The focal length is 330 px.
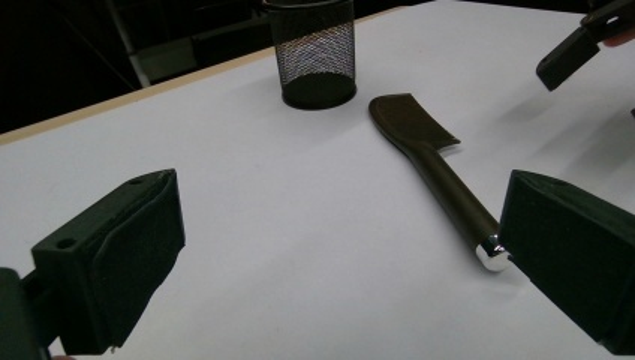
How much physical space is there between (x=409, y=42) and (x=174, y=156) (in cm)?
36.8

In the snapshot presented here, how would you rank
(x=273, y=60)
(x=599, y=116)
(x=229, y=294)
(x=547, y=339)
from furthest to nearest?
(x=273, y=60), (x=599, y=116), (x=229, y=294), (x=547, y=339)

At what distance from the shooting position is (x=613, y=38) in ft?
0.734

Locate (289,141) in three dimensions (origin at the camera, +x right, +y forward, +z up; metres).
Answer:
(-0.025, 0.294, 0.035)

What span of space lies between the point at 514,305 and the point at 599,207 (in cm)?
11.4

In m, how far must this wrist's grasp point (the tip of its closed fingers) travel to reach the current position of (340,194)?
0.123

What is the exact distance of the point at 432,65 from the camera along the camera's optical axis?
1.321ft

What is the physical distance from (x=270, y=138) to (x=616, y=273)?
0.267m

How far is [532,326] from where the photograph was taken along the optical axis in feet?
0.497

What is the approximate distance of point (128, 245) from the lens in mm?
69

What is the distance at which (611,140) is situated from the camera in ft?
0.838

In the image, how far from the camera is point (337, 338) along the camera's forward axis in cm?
15.5

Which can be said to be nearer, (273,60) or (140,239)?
(140,239)

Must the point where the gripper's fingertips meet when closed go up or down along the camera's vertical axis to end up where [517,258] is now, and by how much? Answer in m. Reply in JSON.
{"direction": "down", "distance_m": 0.019}

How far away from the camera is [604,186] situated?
0.217 meters

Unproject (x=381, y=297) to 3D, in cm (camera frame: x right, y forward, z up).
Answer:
(3.3, 17.0, -6.1)

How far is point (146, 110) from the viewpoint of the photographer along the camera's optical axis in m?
0.375

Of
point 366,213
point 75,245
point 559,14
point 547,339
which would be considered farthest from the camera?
point 559,14

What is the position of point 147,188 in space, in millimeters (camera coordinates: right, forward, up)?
(-42, 80, -2)

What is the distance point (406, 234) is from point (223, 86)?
0.311 metres

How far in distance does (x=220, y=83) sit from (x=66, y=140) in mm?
180

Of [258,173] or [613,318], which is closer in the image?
[613,318]

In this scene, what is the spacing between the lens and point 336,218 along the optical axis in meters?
0.216

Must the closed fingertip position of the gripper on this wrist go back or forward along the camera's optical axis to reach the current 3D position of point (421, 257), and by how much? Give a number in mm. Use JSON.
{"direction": "forward", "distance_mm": 75}

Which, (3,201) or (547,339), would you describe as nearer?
(547,339)

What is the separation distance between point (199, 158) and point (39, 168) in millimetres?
153

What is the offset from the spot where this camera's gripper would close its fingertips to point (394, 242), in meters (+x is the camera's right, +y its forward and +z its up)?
(0.037, 0.085, -0.036)
